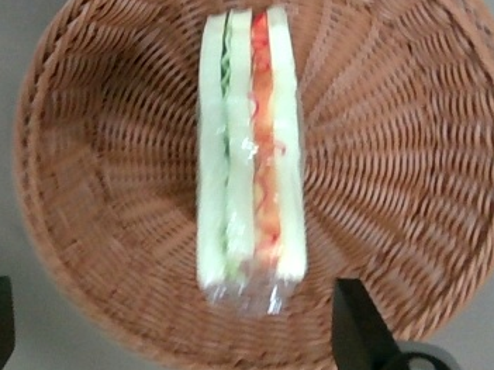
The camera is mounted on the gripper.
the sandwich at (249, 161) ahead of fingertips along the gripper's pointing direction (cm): 10
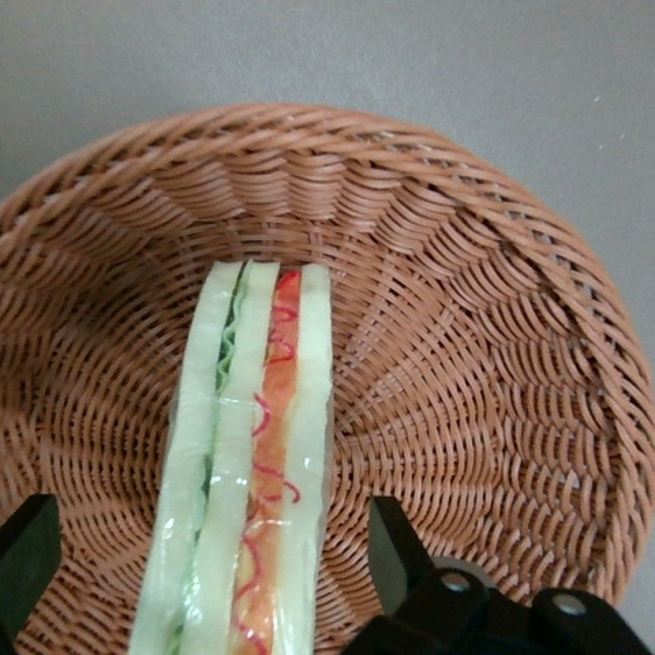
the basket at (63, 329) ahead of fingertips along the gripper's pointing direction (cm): 8
